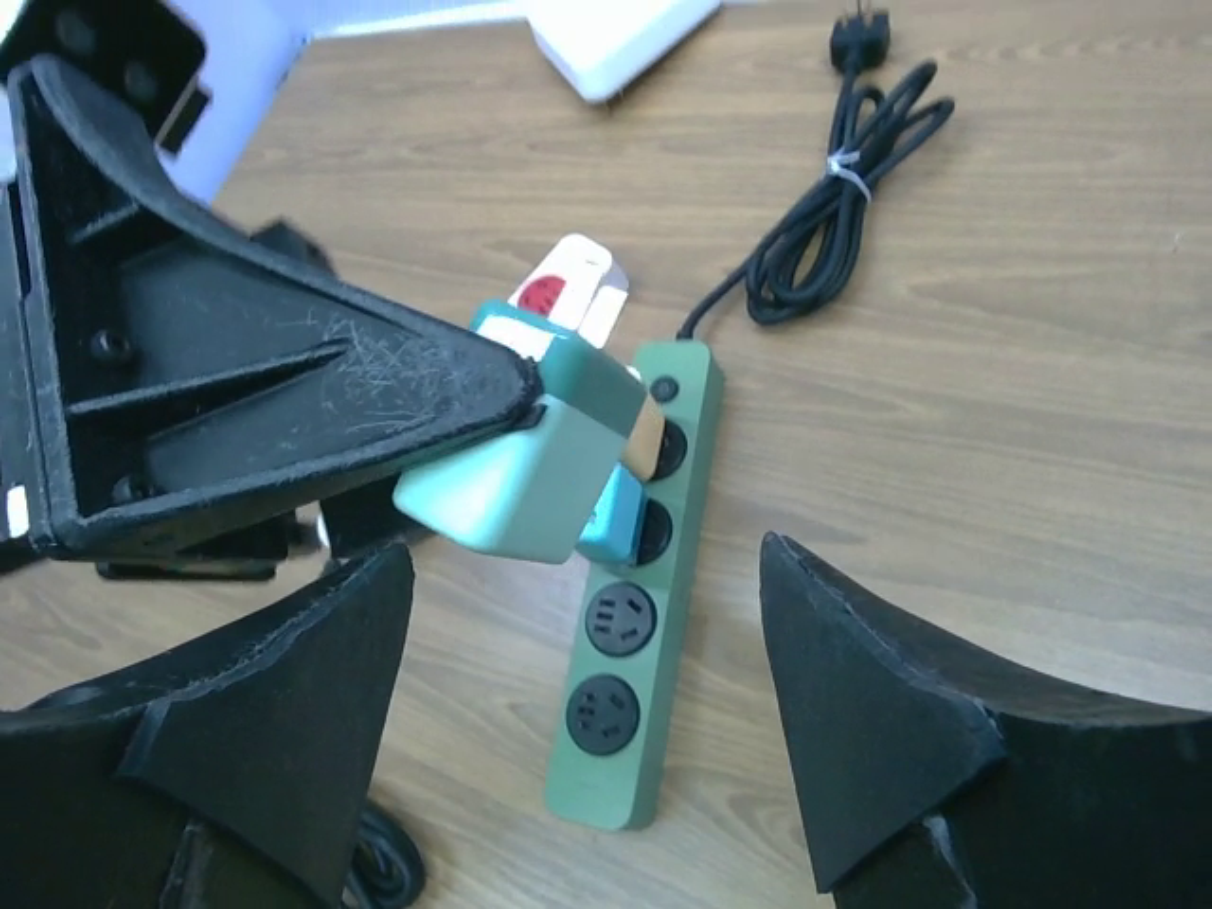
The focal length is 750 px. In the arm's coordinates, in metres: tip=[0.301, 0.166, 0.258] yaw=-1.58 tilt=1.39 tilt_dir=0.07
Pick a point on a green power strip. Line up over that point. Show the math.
Green power strip: pixel (635, 627)
Where the gripper would land: (792, 728)
Gap right in the picture ≈ -0.062 m
Gap up in the picture ≈ 0.044 m
Picture right, in the arm's axes = (cos(yaw), sin(yaw)) = (cos(-1.58), sin(-1.58)) = (-0.009, -1.000)
Picture up, in the arm's axes = (-sin(yaw), cos(yaw)) = (1.000, -0.009)
Move = gap right × picture right + gap up × picture up = -0.062 × (-0.009, -1.000) + 0.044 × (1.000, -0.009) = (0.045, 0.062) m
Target = tip + move = (0.301, 0.166) + (0.045, 0.062) = (0.346, 0.228) m
Length of the move = √(0.045² + 0.062²) = 0.077 m
Already lined up (within 0.02 m)? 0.077 ≥ 0.02, so no
